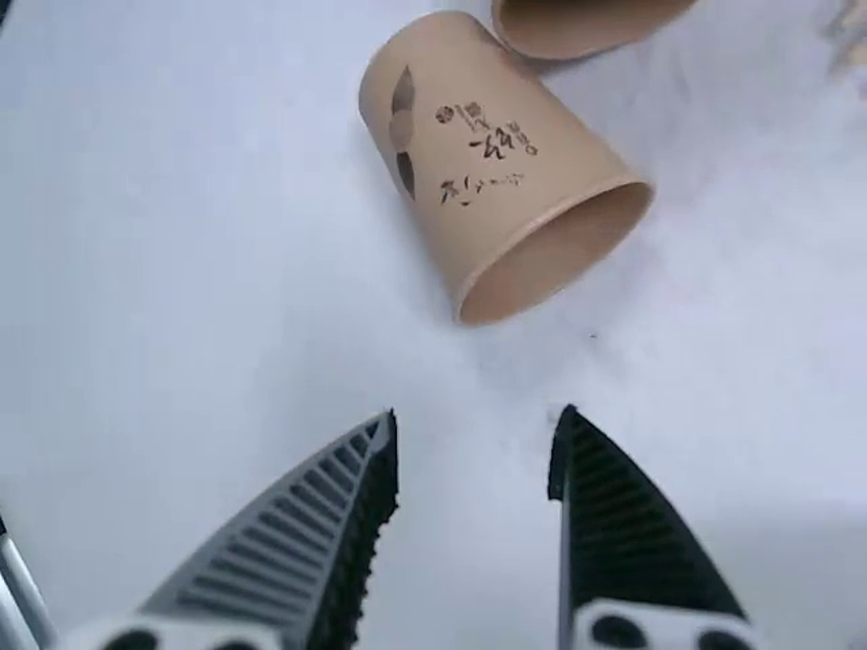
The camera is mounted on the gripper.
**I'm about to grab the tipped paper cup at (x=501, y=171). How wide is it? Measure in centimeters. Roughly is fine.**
Just about 6 centimeters.

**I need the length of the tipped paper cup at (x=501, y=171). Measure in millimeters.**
around 103 millimeters

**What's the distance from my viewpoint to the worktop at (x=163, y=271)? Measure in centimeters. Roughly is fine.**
Looks like 34 centimeters.

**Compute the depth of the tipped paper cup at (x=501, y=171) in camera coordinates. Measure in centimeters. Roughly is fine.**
Maybe 17 centimeters.

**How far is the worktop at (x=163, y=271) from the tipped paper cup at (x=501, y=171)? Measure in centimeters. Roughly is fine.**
Roughly 24 centimeters in a straight line.

